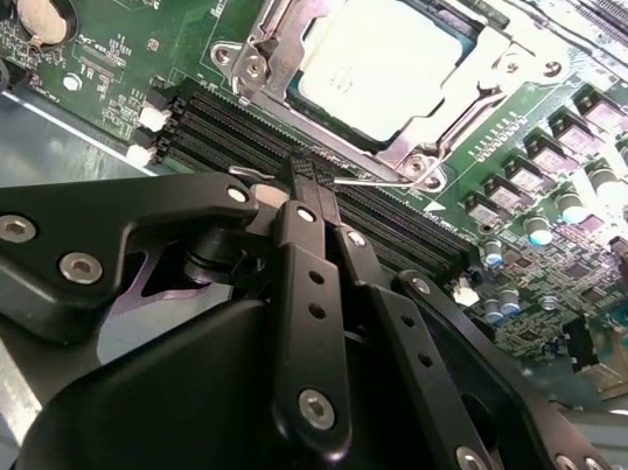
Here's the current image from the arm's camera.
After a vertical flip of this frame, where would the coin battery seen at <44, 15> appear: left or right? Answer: left
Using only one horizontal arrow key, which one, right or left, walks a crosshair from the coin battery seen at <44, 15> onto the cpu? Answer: right
